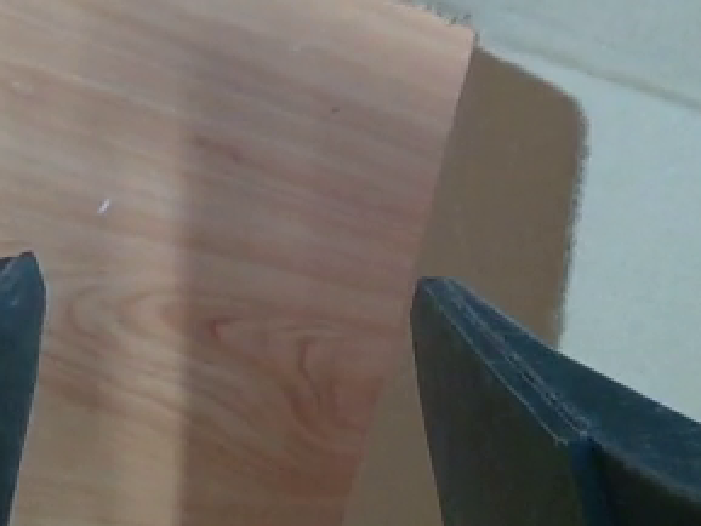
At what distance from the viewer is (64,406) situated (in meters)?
0.282

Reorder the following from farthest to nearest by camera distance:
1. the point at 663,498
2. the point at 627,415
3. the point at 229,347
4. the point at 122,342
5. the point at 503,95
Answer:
the point at 229,347, the point at 122,342, the point at 503,95, the point at 627,415, the point at 663,498

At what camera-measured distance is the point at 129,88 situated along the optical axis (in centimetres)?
32.6

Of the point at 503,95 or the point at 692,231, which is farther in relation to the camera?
the point at 692,231

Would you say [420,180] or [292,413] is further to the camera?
[420,180]

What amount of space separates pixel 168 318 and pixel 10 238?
0.201 ft

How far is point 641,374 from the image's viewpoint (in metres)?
0.265

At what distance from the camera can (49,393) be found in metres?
0.280

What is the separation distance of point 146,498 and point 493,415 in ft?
0.689

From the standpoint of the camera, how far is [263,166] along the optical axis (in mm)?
364

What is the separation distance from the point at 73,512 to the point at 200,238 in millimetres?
103

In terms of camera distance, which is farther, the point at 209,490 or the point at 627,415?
the point at 209,490

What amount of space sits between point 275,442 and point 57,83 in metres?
0.145

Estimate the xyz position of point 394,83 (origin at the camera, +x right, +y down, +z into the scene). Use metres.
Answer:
(0.019, -0.082, 0.433)

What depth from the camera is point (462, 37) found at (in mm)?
481

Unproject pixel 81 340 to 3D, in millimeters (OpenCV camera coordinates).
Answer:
(-84, 24, 291)

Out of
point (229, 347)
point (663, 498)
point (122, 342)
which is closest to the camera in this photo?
point (663, 498)

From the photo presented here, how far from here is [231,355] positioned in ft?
1.091

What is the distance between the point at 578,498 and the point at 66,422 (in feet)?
0.739

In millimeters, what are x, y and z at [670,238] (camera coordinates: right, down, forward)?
(85, -7, 266)

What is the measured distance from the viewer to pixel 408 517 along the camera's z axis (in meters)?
0.224

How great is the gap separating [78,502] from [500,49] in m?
0.176

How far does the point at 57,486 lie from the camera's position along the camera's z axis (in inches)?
10.84
